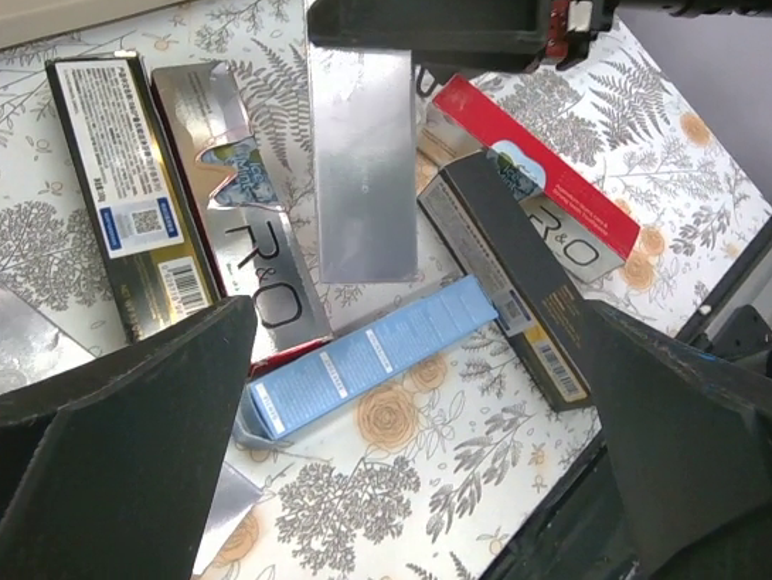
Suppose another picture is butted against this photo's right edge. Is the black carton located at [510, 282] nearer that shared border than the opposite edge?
yes
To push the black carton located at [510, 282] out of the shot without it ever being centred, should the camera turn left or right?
left
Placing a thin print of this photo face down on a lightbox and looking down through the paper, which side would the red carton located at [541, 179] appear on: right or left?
left
